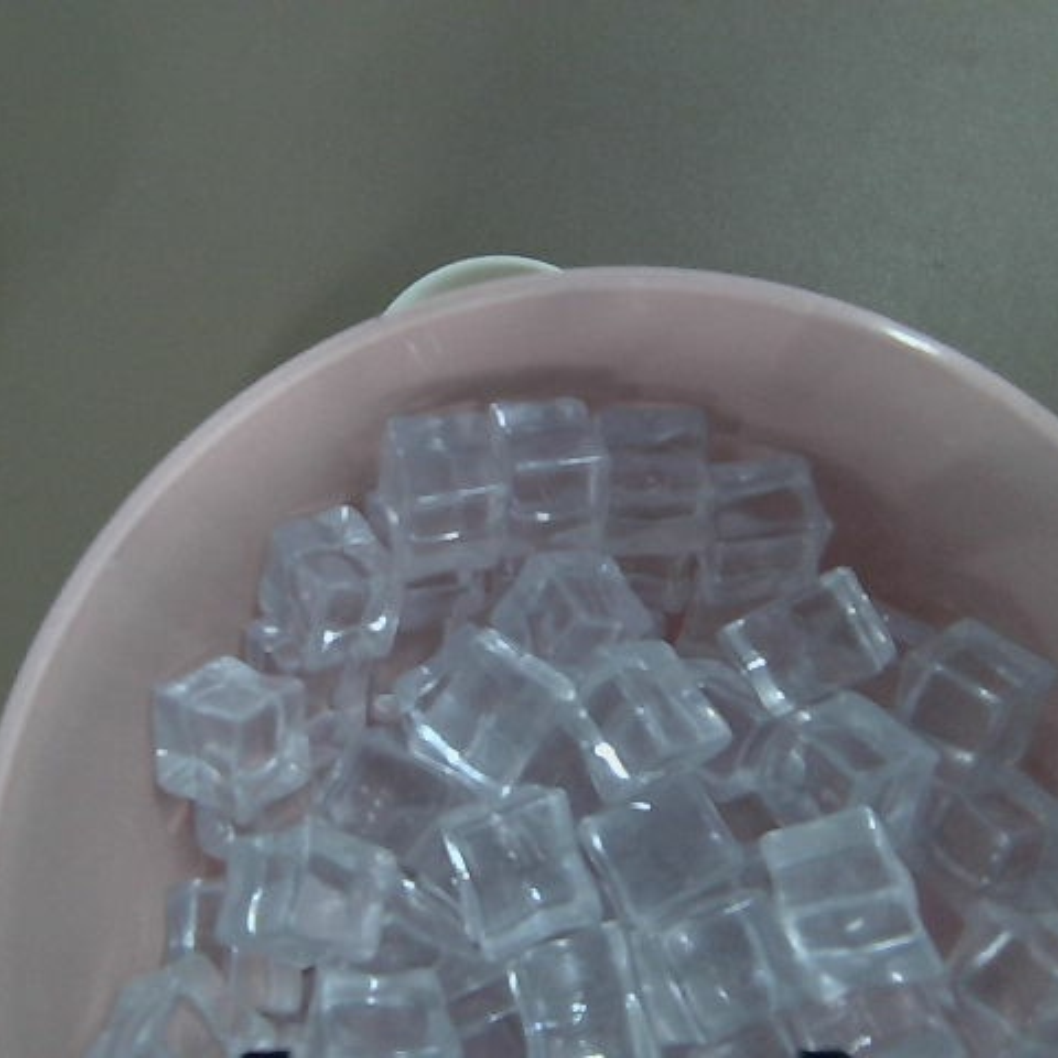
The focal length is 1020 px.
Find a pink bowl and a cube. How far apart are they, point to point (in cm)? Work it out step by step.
Pink bowl: pixel (975, 508), depth: about 17.6 cm
Cube: pixel (525, 887), depth: about 18.5 cm
Gap in the image plane: about 10.3 cm
Depth gap = 18.5 - 17.6 = 0.9 cm
Straight-line distance = sqrt(gap in the image plane^2 + depth gap^2) = sqrt(10.3^2 + 0.9^2) = 10.3 cm
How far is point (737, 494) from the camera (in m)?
0.199
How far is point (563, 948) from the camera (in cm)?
18.2
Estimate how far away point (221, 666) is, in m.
0.199
